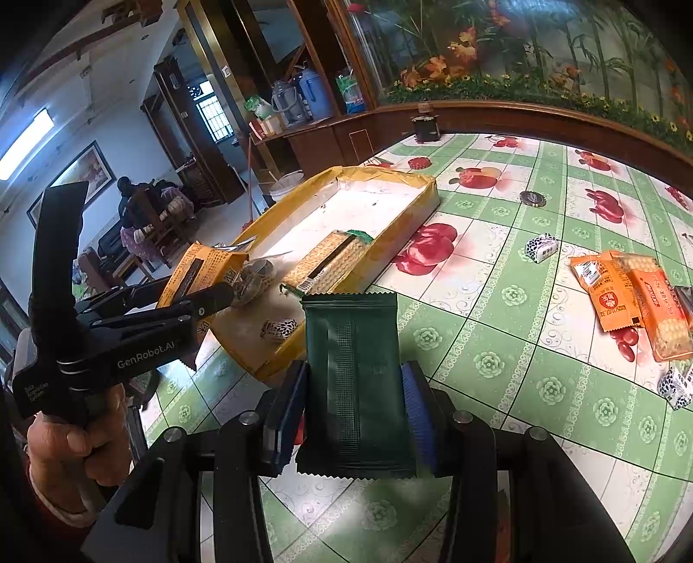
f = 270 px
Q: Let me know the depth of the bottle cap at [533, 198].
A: Approximately 265 mm.
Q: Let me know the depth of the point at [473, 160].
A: Approximately 385 mm.
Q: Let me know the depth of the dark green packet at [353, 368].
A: Approximately 119 mm.
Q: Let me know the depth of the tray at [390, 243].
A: Approximately 251 mm.
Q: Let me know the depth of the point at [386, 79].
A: Approximately 1053 mm.
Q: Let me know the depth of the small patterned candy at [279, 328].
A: Approximately 241 mm.
